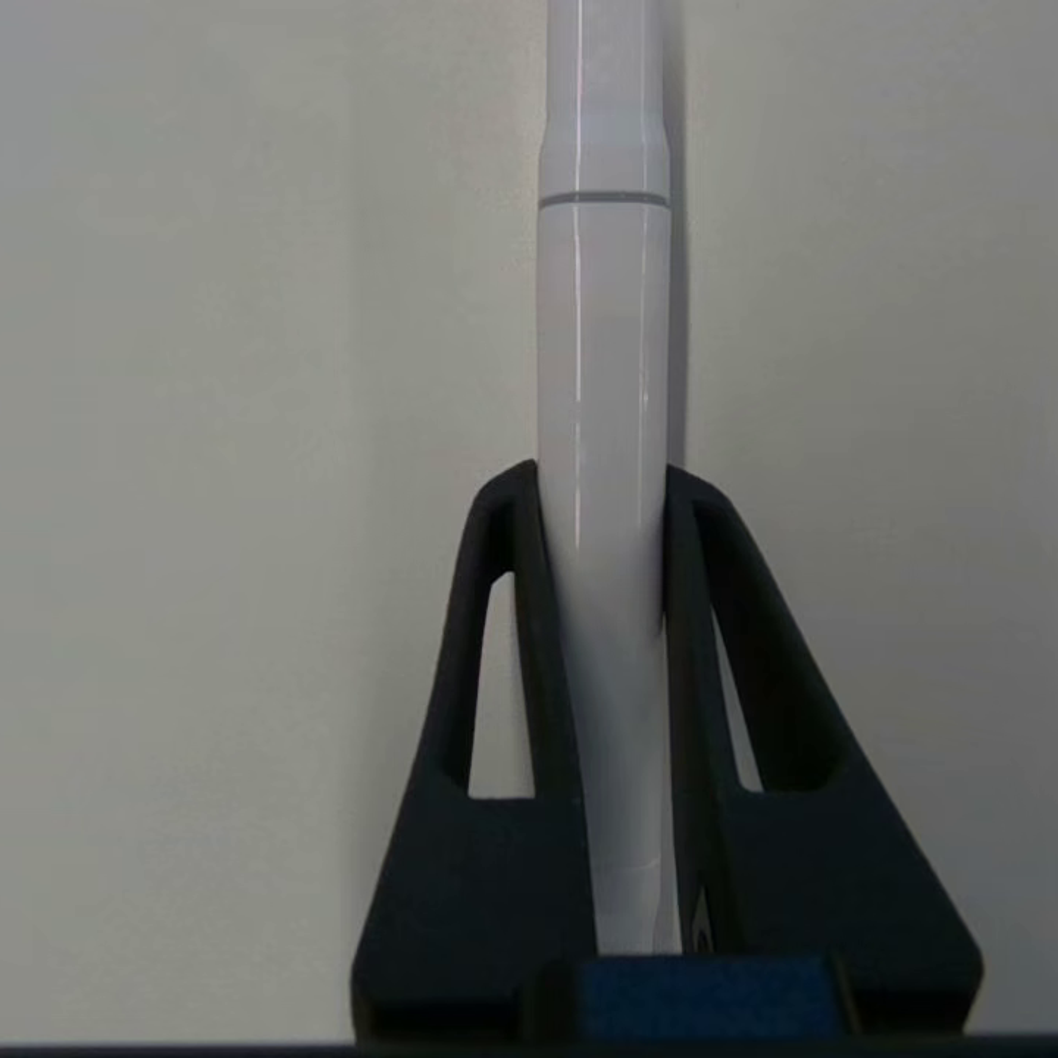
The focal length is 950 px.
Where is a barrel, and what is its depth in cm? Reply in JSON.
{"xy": [603, 337], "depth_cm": 11.9}
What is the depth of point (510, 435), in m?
0.14
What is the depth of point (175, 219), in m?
0.15
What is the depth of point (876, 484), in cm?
13.1
